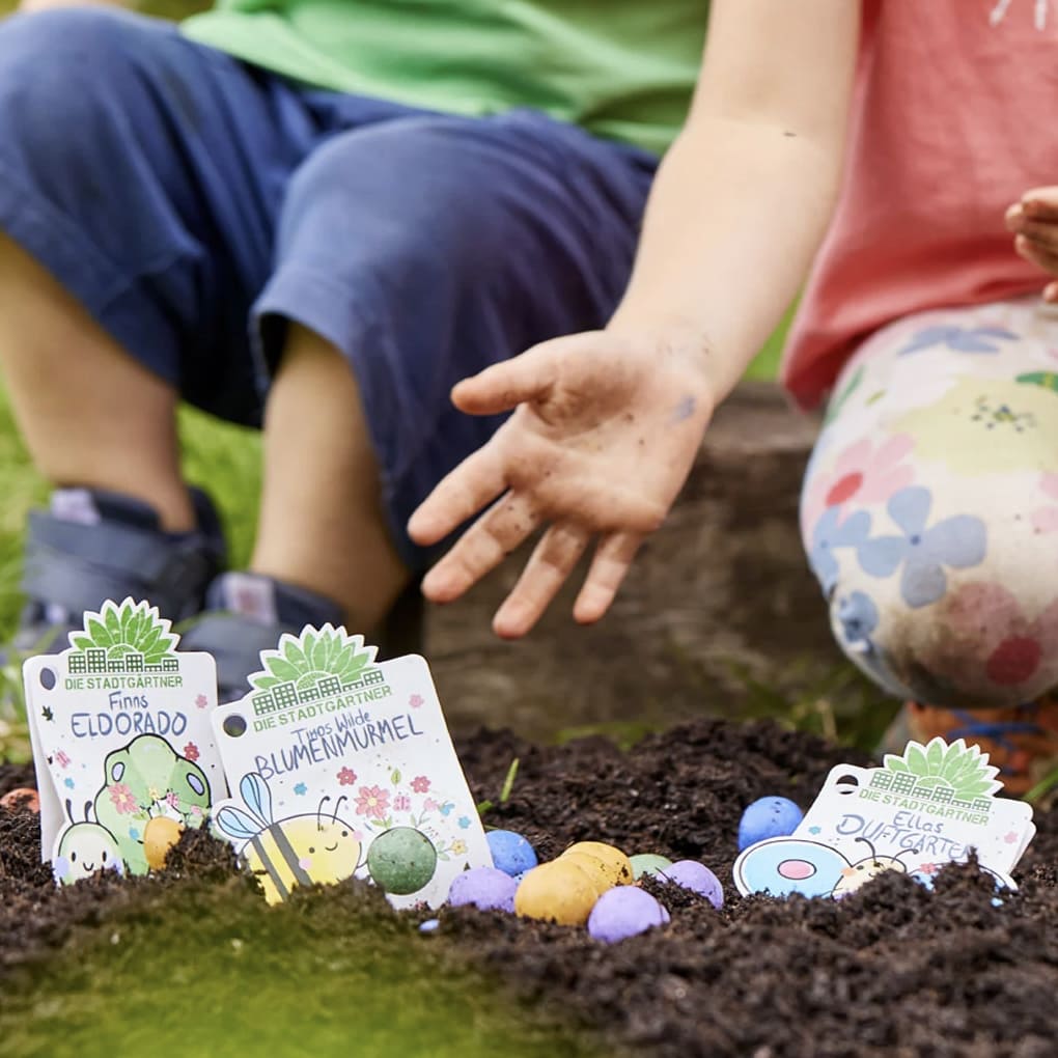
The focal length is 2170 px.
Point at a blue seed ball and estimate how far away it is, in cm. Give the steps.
Pixel: (624, 914)
Endpoints: (588, 922), (663, 907)
Span in pixels = √((663 - 588)² + (922 - 907)²) = 76 px
Physical span ≈ 2.3 cm
Depth = focal length · physical span / span in pixels = 2170 · 2.3 / 76 = 65.7 cm
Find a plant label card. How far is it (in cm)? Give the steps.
Pixel: (893, 826)
Endpoints: (734, 865), (1030, 806)
Span in pixels = √((1030 - 734)² + (865 - 806)²) = 302 px
Physical span ≈ 10.1 cm
Depth = focal length · physical span / span in pixels = 2170 · 10.1 / 302 = 72.6 cm
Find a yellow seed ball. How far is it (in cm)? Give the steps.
Pixel: (556, 894)
Endpoints: (514, 894), (597, 895)
Span in pixels = √((597 - 514)² + (895 - 894)²) = 83 px
Physical span ≈ 2.6 cm
Depth = focal length · physical span / span in pixels = 2170 · 2.6 / 83 = 68.0 cm
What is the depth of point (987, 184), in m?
0.992
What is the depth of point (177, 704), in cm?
72.7
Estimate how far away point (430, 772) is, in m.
0.719
